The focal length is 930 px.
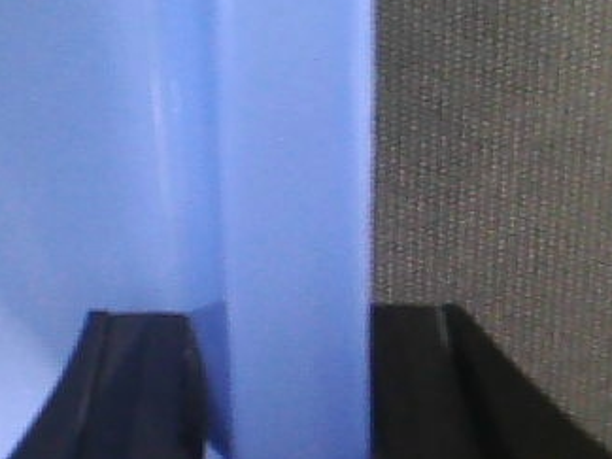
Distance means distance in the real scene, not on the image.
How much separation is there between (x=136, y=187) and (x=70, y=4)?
1.18 inches

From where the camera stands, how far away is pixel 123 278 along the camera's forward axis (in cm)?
14.2

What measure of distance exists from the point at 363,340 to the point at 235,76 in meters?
0.028

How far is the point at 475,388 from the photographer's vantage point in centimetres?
9.5

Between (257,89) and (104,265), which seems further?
(104,265)

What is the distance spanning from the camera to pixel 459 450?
0.091 metres

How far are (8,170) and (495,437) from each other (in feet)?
0.267

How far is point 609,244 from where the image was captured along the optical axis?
0.223 meters

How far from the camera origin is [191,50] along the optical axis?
4.48 inches

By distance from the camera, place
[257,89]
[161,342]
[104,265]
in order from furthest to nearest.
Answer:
[104,265] > [161,342] > [257,89]

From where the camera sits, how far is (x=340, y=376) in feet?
0.301

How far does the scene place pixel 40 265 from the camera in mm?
141

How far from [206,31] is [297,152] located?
1.28 inches

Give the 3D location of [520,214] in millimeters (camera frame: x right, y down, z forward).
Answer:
(47, -4, 210)

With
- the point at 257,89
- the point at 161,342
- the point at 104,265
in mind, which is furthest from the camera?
the point at 104,265

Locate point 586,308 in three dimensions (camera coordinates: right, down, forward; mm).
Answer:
(65, 18, 224)

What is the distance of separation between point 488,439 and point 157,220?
5.7 cm

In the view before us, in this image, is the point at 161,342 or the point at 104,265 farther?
the point at 104,265

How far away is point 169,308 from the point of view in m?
0.128

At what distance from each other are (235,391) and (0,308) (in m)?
0.062

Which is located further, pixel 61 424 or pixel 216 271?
pixel 216 271

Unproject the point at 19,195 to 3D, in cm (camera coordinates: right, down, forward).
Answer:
(-4.2, -0.5, 13.6)

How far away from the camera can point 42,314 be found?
143 millimetres
